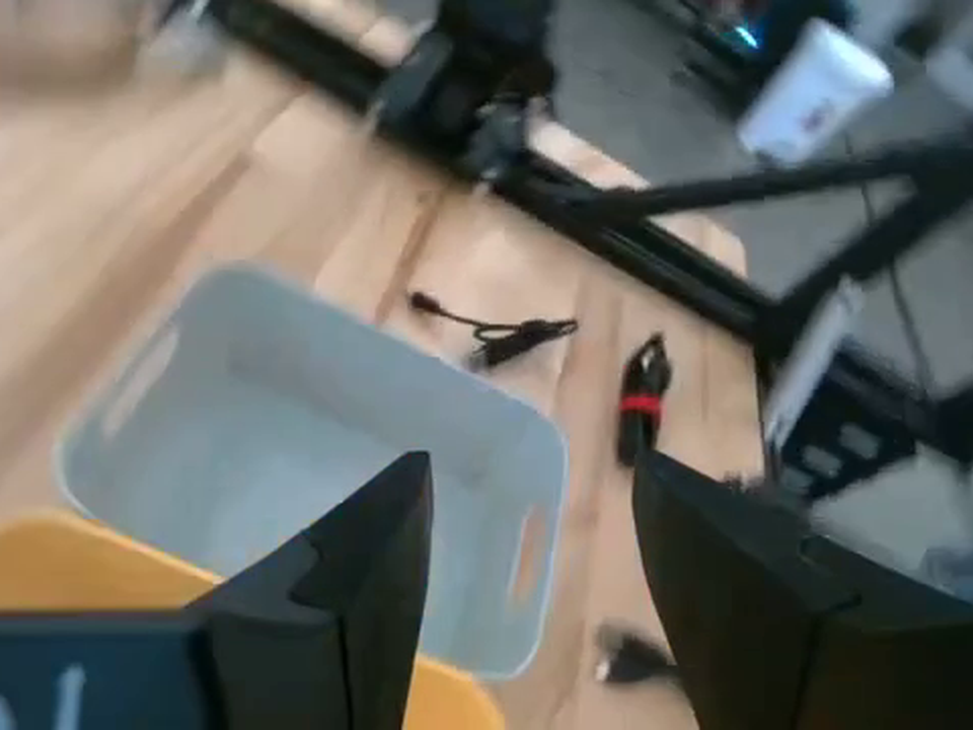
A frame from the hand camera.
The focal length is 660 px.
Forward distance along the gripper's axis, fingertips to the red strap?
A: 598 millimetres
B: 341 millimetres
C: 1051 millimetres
B
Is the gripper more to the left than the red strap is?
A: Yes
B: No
A
